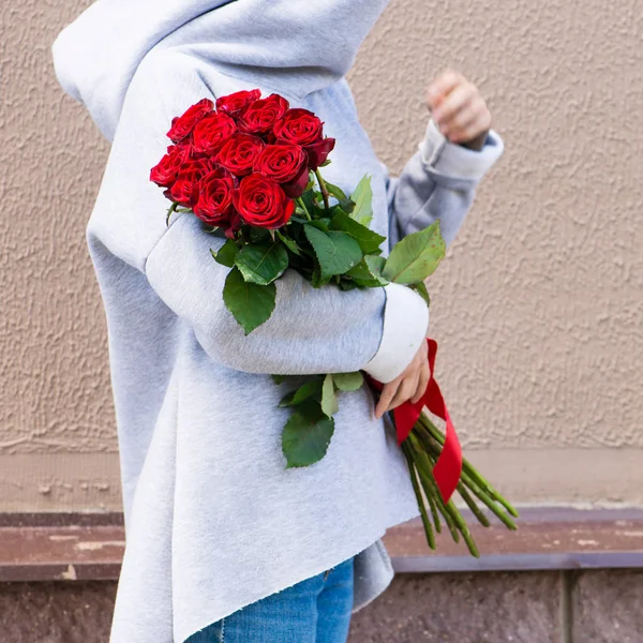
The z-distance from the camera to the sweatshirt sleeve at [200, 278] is 1.33 metres.
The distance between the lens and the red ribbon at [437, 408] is 1.67 metres.
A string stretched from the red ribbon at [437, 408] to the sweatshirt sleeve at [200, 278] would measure 0.47 metres.
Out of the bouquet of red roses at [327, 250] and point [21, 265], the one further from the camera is point [21, 265].
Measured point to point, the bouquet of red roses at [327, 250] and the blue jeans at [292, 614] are 0.44 metres apart.
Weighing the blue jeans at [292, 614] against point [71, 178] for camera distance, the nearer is the blue jeans at [292, 614].
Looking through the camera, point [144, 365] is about 1.56 metres away.
